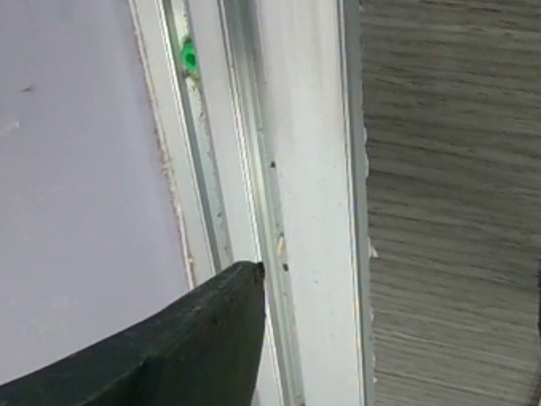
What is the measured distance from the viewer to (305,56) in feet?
0.522

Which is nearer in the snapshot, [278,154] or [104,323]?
[278,154]

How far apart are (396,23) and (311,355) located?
12.5cm

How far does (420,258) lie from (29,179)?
0.353ft

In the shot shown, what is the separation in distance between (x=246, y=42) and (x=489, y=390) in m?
0.104

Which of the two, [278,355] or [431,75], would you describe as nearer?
[431,75]

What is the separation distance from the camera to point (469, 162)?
5.32 inches

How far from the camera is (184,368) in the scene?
3.99 inches

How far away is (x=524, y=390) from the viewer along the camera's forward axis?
163 millimetres

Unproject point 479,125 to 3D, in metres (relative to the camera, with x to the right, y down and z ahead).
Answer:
(0.041, -0.015, 0.130)

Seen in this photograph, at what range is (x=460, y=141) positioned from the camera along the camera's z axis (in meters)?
0.134

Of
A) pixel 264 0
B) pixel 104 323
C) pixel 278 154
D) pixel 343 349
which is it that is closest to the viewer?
pixel 264 0

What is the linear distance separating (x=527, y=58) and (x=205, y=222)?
0.491ft

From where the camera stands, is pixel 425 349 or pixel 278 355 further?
pixel 278 355

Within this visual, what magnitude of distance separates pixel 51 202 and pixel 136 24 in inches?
2.25

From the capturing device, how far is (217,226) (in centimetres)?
24.6

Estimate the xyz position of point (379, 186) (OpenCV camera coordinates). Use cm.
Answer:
(2.4, -0.4, 15.0)

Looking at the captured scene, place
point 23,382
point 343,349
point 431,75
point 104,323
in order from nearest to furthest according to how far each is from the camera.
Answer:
point 23,382, point 431,75, point 343,349, point 104,323

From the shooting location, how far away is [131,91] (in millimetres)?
224

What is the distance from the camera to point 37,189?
0.202m

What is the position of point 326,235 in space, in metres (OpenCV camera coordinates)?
(0.016, 0.009, 0.188)

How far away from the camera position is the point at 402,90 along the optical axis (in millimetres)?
134
